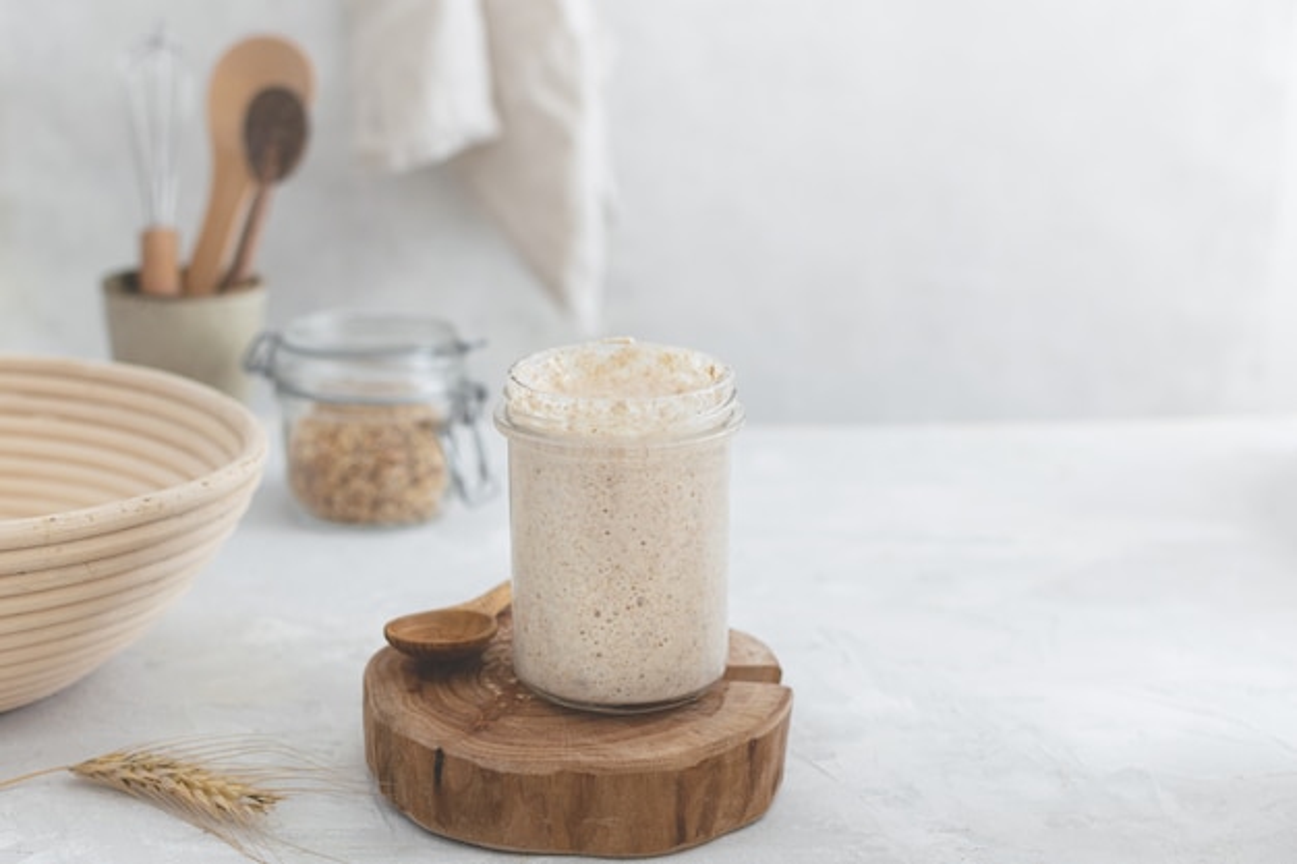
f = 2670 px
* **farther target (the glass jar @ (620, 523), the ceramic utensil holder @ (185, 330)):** ceramic utensil holder
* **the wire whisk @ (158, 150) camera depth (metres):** 1.57
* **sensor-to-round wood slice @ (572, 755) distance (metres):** 1.04
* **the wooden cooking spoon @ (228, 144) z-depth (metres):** 1.43
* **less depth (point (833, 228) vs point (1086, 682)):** point (1086, 682)
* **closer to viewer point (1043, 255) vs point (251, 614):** point (251, 614)
